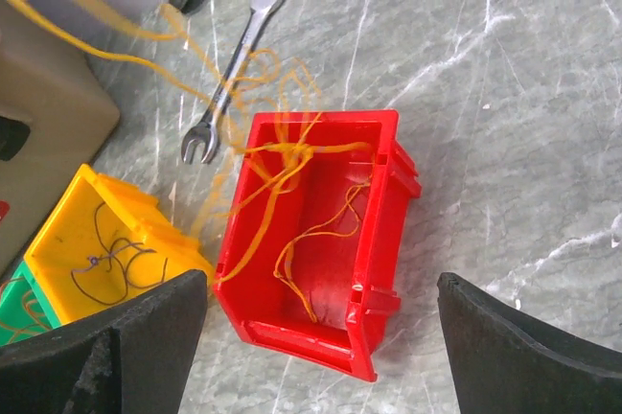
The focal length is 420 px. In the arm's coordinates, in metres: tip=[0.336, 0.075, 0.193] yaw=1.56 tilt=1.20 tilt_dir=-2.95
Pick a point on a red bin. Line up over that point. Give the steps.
Red bin: at (324, 261)
Going straight down, the gripper lands at: (444, 314)
Gap right in the picture ≈ -0.099 m
Gap up in the picture ≈ 0.048 m
Picture right, in the arm's axes = (cos(yaw), sin(yaw)) = (cos(1.56), sin(1.56)) = (0.011, 1.000)
Picture up, in the arm's axes = (-sin(yaw), cos(yaw)) = (-1.000, 0.011)
Move = gap right · picture right + gap up · picture up = -0.099 · (0.011, 1.000) + 0.048 · (-1.000, 0.011) = (-0.049, -0.098) m
New position = tip + move = (0.336, 0.075) + (-0.049, -0.098) = (0.287, -0.023) m
Distance to move = √((-0.049)² + (-0.098)²) = 0.110 m
Lined up already (within 0.02 m)? 0.110 ≥ 0.02, so no
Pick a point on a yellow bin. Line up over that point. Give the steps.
Yellow bin: at (109, 249)
Going straight down, the gripper lands at: (444, 314)
Gap right in the picture ≈ -0.380 m
Gap up in the picture ≈ 0.086 m
Picture right, in the arm's axes = (cos(yaw), sin(yaw)) = (cos(1.56), sin(1.56)) = (0.011, 1.000)
Picture up, in the arm's axes = (-sin(yaw), cos(yaw)) = (-1.000, 0.011)
Move = gap right · picture right + gap up · picture up = -0.380 · (0.011, 1.000) + 0.086 · (-1.000, 0.011) = (-0.090, -0.379) m
New position = tip + move = (0.336, 0.075) + (-0.090, -0.379) = (0.246, -0.304) m
Distance to move = √((-0.090)² + (-0.379)²) = 0.390 m
Lined up already (within 0.02 m)? 0.390 ≥ 0.02, so no
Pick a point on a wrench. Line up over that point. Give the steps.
Wrench: at (202, 134)
Going straight down, the gripper lands at: (444, 314)
Gap right in the picture ≈ -0.245 m
Gap up in the picture ≈ 0.200 m
Picture right, in the arm's axes = (cos(yaw), sin(yaw)) = (cos(1.56), sin(1.56)) = (0.011, 1.000)
Picture up, in the arm's axes = (-sin(yaw), cos(yaw)) = (-1.000, 0.011)
Move = gap right · picture right + gap up · picture up = -0.245 · (0.011, 1.000) + 0.200 · (-1.000, 0.011) = (-0.203, -0.243) m
New position = tip + move = (0.336, 0.075) + (-0.203, -0.243) = (0.133, -0.168) m
Distance to move = √((-0.203)² + (-0.243)²) = 0.317 m
Lined up already (within 0.02 m)? 0.317 ≥ 0.02, so no
